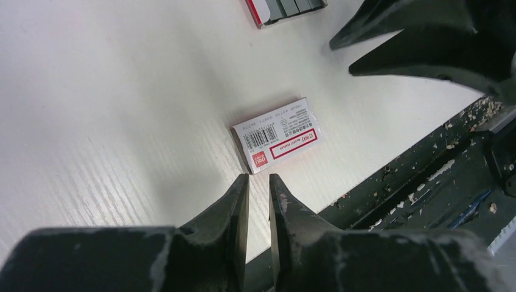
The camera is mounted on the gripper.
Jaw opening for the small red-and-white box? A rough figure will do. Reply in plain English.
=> The real width of the small red-and-white box is roughly 38 millimetres.
